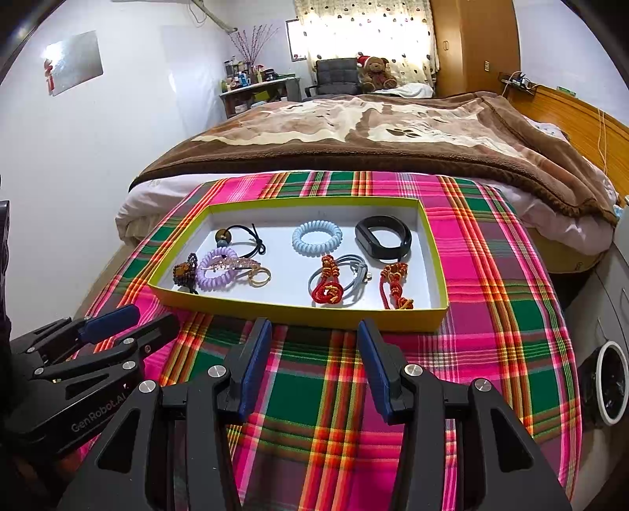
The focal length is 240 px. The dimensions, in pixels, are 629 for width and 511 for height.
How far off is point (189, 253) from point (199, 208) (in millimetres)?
134

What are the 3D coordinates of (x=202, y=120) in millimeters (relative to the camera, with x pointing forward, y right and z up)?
(1749, -996, 1297)

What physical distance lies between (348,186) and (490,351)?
0.289m

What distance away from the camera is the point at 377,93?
1772mm

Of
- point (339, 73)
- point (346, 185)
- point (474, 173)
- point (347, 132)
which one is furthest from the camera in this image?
point (339, 73)

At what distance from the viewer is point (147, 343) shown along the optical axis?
110 mm

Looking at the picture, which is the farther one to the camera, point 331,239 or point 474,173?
point 474,173

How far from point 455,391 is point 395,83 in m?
2.529

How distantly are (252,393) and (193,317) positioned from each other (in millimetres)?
169

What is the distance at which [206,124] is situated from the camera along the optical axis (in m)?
1.804

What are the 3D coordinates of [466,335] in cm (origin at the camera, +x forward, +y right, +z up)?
(16.2, 12.5, -5.9)

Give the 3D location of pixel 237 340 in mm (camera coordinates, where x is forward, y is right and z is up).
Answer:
(193, -64, -65)

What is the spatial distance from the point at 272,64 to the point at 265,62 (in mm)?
79

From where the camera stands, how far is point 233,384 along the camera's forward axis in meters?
0.072

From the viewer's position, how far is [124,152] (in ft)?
3.497

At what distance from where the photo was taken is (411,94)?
5.364ft

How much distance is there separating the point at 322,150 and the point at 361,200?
12.03 inches

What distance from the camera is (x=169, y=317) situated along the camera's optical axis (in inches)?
5.42

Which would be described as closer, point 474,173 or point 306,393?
point 306,393

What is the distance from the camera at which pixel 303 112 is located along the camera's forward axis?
110.3 centimetres

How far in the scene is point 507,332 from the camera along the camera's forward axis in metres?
0.153

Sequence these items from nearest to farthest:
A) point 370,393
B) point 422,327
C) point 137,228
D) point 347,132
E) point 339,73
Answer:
1. point 370,393
2. point 422,327
3. point 137,228
4. point 347,132
5. point 339,73

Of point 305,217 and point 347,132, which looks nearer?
point 305,217
